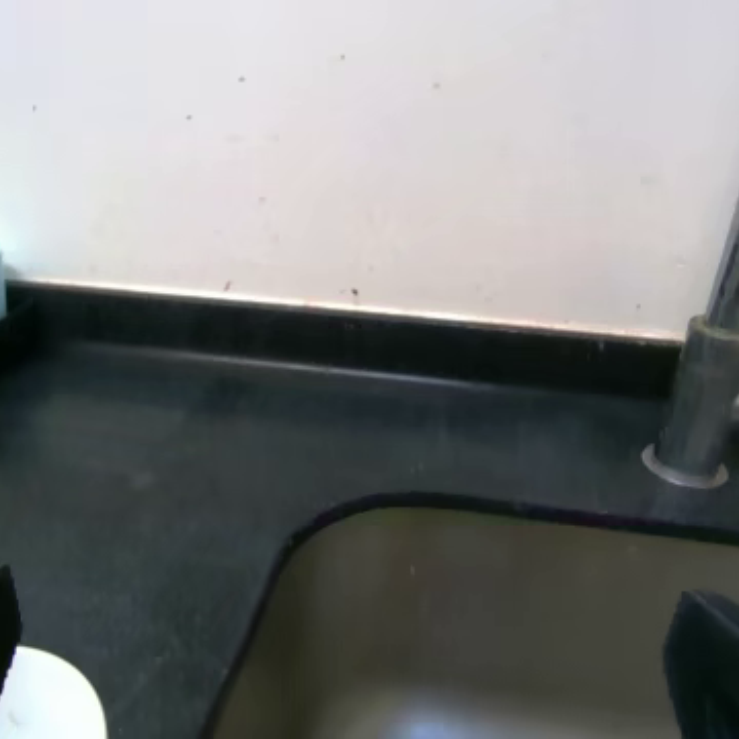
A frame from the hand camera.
### Is the separation between the tap and the tool tip below 510 mm? (Y/N)
Y.

